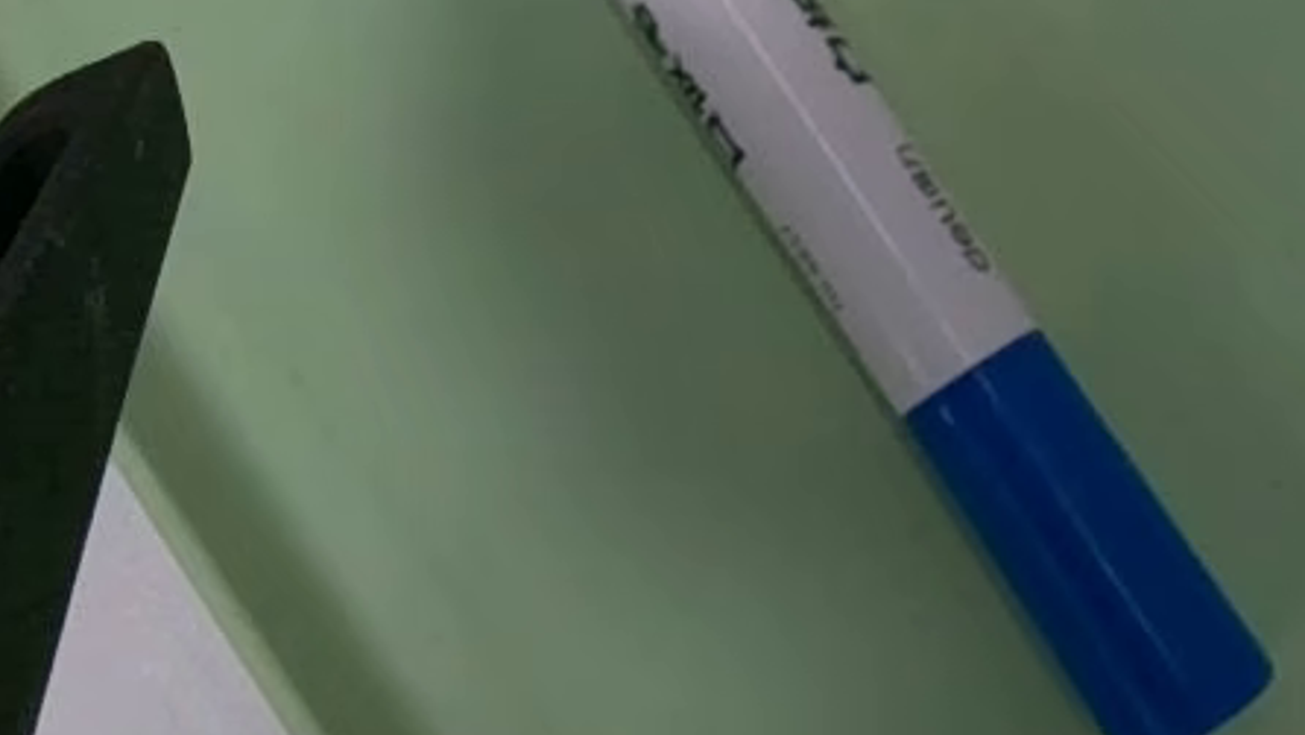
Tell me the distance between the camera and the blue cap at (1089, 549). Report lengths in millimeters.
170
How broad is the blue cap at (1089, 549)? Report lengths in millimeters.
15
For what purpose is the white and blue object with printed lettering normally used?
It appears to be a marker, which is normally used for writing or drawing.
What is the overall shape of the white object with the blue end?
It has a long, slender cylindrical shape.
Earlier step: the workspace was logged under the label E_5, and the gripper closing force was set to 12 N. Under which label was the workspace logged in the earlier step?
The workspace was logged under the label E_5.
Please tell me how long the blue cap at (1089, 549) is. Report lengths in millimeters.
38
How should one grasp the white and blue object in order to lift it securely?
Grip gently across its narrow width.
